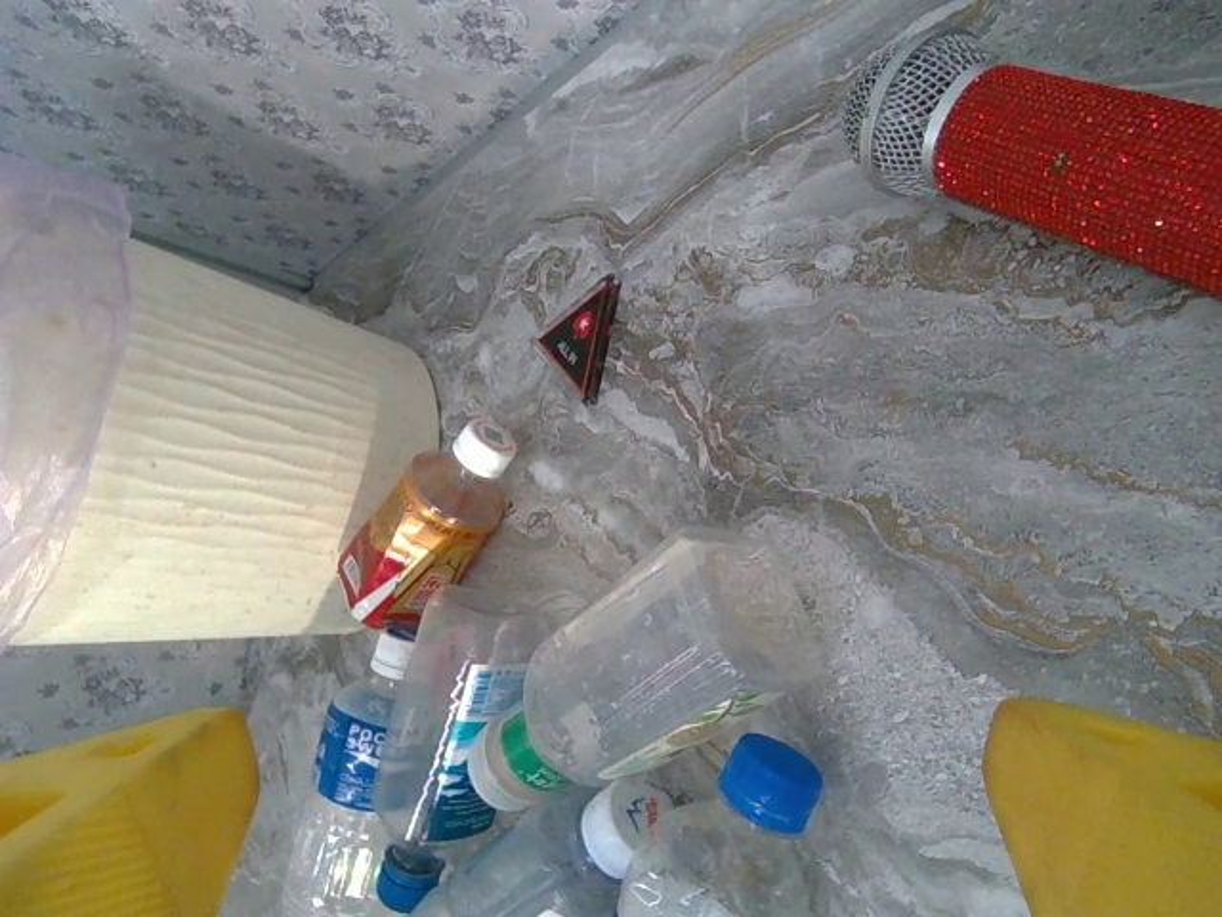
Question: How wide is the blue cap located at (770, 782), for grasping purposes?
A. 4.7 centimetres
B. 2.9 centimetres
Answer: B

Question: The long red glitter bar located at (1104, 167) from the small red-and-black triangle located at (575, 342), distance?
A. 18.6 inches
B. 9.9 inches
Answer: B

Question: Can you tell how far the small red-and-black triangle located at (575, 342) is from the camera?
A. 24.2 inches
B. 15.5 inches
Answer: B

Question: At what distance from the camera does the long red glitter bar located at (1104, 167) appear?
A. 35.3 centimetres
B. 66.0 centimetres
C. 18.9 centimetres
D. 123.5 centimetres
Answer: C

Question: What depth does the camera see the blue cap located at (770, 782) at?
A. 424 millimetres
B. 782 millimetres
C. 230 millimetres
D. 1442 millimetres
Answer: C

